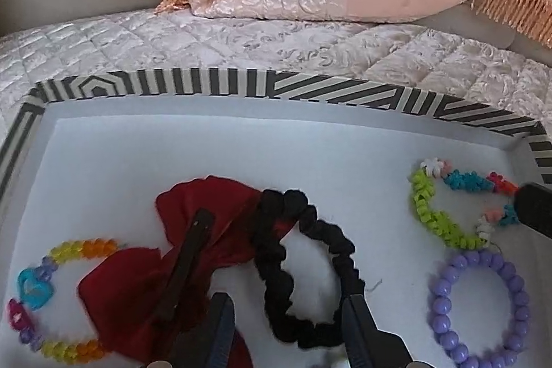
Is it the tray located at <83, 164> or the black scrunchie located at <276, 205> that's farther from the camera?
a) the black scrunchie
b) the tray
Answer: b)
